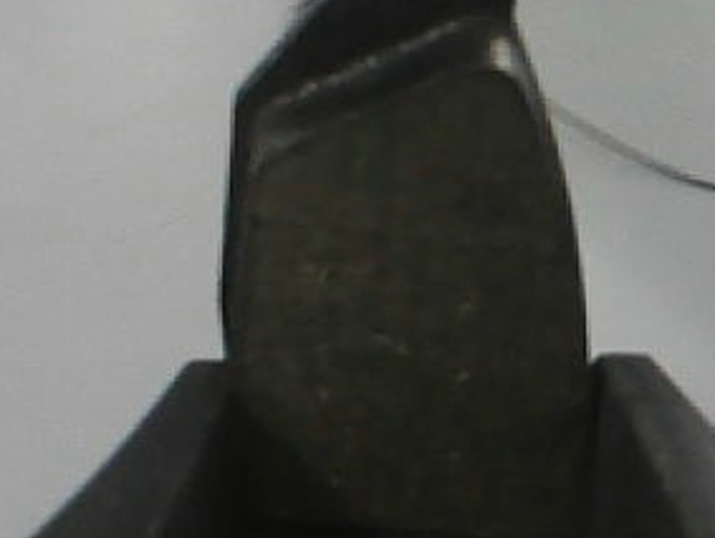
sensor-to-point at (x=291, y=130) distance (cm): 11.7
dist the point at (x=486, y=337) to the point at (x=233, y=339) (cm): 2.4
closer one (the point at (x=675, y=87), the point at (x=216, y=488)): point at (x=216, y=488)
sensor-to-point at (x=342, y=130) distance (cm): 11.6
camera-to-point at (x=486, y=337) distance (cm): 12.0
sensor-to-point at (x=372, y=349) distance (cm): 12.0
